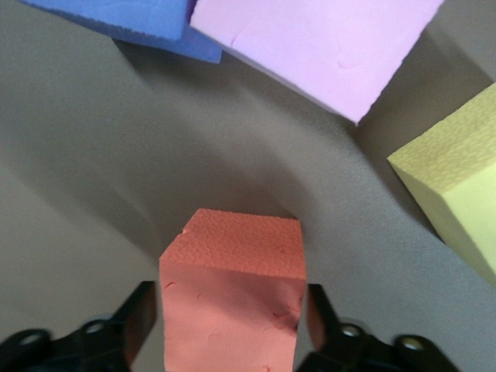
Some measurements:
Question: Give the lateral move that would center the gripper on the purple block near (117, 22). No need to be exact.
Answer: left: 3 centimetres

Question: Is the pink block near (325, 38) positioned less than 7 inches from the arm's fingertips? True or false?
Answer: true

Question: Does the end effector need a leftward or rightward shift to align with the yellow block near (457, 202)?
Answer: right

